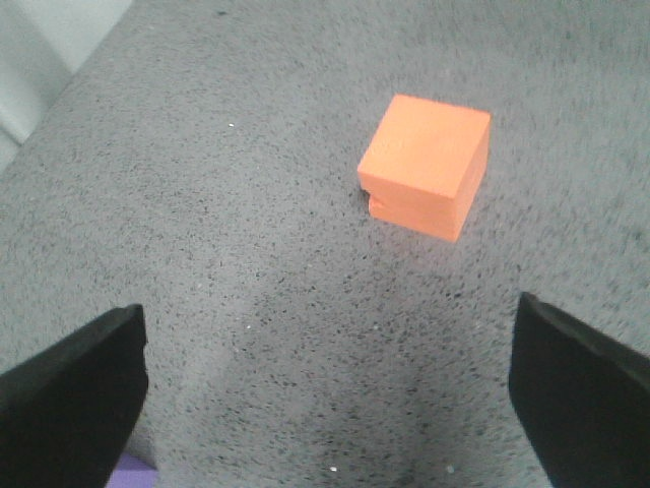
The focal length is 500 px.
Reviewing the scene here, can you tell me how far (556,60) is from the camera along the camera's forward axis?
1.194 feet

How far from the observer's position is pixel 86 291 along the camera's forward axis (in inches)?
14.47

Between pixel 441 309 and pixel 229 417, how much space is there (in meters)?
0.144

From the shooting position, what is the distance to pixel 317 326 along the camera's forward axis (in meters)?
0.315

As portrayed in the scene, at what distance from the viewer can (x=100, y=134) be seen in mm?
438

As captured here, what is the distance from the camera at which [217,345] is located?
0.325 meters

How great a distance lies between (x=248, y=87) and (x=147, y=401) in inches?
10.04

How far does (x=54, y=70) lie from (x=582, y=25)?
454mm

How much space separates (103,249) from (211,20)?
0.785 feet

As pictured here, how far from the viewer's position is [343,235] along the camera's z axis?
13.38 inches

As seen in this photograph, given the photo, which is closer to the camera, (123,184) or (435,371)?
(435,371)

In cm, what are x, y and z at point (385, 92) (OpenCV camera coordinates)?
(4.6, -10.1, 38.8)

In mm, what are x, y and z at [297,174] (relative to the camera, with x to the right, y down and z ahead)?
(-22, -35, 372)

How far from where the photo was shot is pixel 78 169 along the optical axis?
1.395 feet

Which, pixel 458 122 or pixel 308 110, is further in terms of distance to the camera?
pixel 308 110

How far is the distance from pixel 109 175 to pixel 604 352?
40.9cm

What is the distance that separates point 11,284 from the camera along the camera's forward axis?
0.387 metres

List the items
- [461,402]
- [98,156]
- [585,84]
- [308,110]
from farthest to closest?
[98,156]
[308,110]
[585,84]
[461,402]

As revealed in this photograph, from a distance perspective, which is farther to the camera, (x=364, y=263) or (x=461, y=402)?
(x=364, y=263)

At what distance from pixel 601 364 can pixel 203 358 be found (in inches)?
11.23

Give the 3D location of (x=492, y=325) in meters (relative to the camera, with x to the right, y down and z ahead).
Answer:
(0.096, 0.060, 0.290)

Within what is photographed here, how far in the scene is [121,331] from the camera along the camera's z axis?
0.087m

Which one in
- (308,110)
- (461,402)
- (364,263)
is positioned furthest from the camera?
(308,110)
